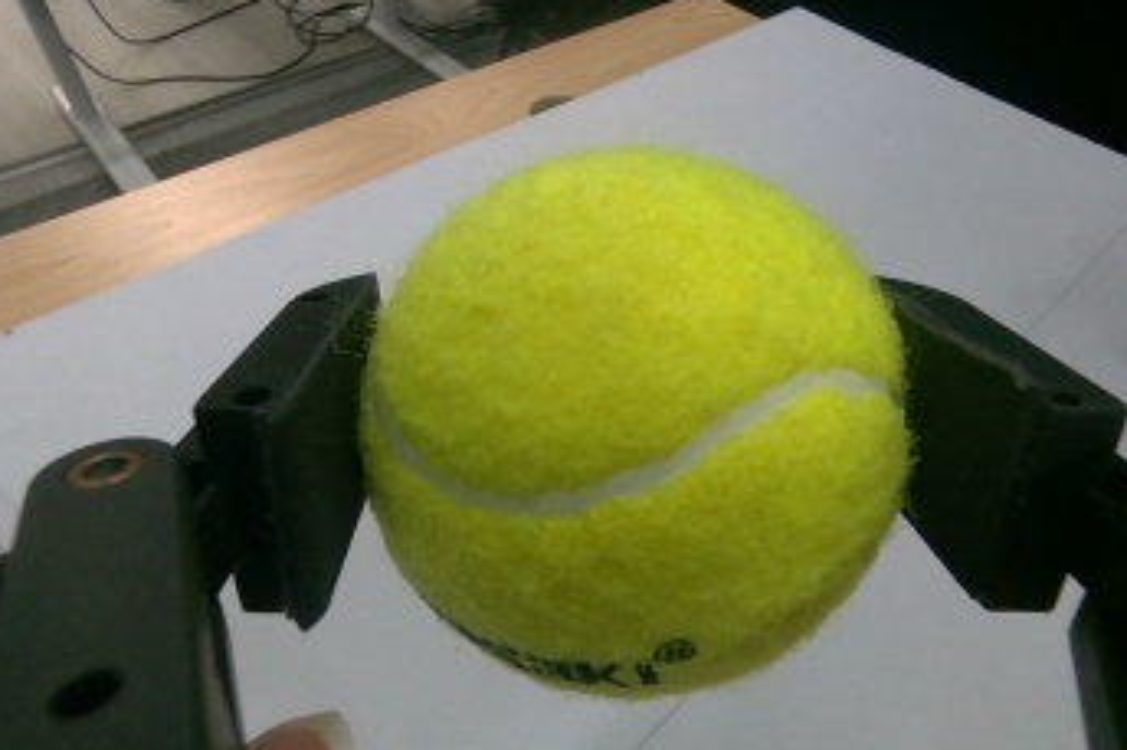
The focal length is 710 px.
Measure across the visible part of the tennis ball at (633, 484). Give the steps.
Physical span ≈ 5.2 cm
Endpoints: (633, 149), (633, 695)
Apparent span = 695 - 149 = 546 px
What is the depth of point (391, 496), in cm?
6.8
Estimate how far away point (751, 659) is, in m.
0.068
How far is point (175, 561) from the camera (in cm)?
6.2
